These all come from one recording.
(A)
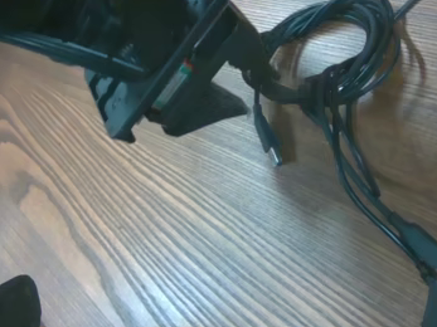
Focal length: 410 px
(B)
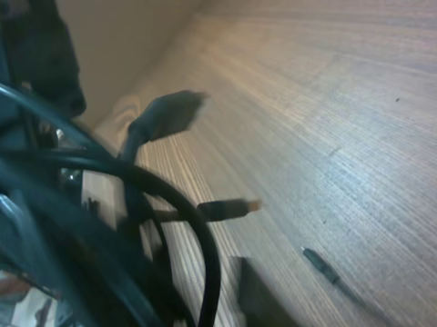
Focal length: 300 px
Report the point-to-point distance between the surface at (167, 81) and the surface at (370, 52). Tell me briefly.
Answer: Looks like 47.4 centimeters.
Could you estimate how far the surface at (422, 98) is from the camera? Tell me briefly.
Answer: Depth: 25.2 centimeters.
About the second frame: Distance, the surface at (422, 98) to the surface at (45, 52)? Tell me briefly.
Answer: Close to 27.8 centimeters.
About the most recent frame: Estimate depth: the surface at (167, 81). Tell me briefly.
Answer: I'd estimate 69.0 centimeters.
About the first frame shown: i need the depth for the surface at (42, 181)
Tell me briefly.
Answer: Maybe 50.6 centimeters.
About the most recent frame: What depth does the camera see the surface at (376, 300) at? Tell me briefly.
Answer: Close to 19.9 centimeters.
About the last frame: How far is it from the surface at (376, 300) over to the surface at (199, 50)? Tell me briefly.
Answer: Around 59.1 centimeters.
